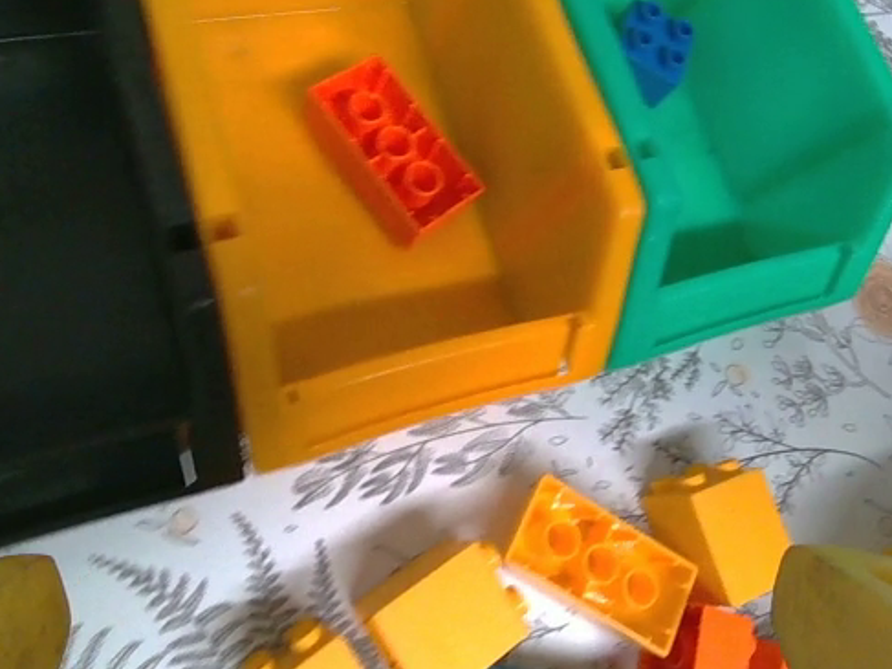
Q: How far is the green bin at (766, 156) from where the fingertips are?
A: 26.7 cm.
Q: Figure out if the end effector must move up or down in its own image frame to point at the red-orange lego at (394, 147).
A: Up.
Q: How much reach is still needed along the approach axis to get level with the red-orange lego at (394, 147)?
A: 18.8 cm.
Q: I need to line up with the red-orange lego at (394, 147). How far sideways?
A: 0.6 cm to the left.
